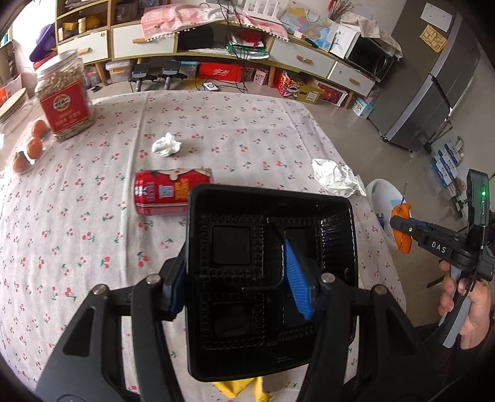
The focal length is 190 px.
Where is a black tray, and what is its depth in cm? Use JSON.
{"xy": [251, 331], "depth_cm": 9.7}
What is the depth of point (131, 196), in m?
0.21
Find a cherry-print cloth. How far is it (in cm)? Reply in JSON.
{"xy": [260, 147], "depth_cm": 31.3}
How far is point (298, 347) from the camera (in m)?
0.09
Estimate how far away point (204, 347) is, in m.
0.08
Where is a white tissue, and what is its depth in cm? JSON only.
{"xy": [337, 179], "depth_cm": 26.3}
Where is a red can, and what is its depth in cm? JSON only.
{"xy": [160, 191], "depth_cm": 17.9}
